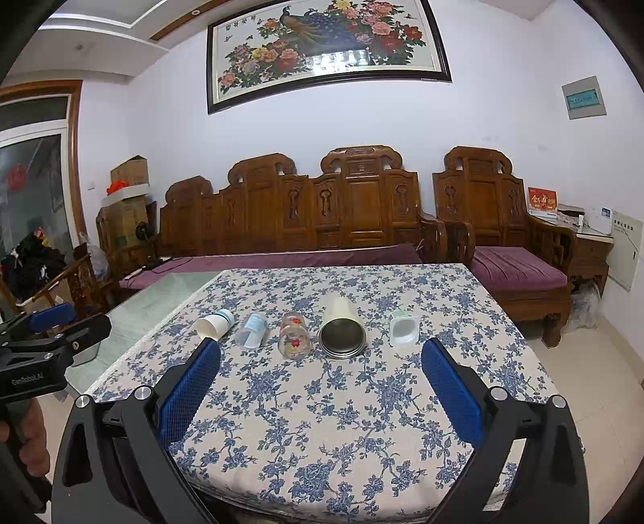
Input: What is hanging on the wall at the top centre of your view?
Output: a framed picture
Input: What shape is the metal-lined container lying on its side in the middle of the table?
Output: cylindrical
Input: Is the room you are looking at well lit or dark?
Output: The room is well lit, with the objects and furniture clearly visible.
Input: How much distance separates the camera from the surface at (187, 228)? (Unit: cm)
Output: About 183.8 cm from the camera.
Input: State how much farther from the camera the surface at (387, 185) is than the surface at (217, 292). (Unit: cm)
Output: About 62.0 cm further away.
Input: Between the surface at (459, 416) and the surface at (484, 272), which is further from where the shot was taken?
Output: The surface at (484, 272).
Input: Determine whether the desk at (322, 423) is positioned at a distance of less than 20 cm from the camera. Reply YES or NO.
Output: NO.
